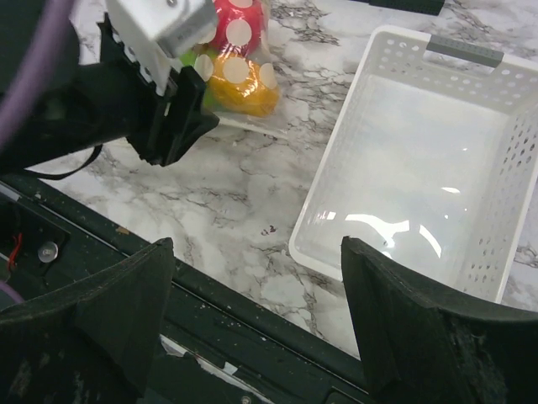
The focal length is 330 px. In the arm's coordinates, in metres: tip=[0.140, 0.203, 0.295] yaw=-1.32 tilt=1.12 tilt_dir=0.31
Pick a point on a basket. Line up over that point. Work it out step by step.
Basket: pixel (426, 172)
Where the gripper would land: (298, 273)
Gap right in the picture: about 0.170 m
Gap up in the picture: about 0.122 m
Picture right, in the arm's axes = (cos(yaw), sin(yaw)) = (cos(-1.32), sin(-1.32)) = (0.248, -0.969)
Picture up, in the arm's axes = (-sin(yaw), cos(yaw)) = (0.969, 0.248)
Move = gap right * picture right + gap up * picture up = 0.170 * (0.248, -0.969) + 0.122 * (0.969, 0.248) = (0.160, -0.134) m
Target = tip + move = (0.140, 0.203) + (0.160, -0.134) = (0.300, 0.069) m
Distance to move = sqrt(0.160^2 + (-0.134)^2) = 0.209 m
Lined up before moving (within 0.02 m)? 0.209 >= 0.02, so no
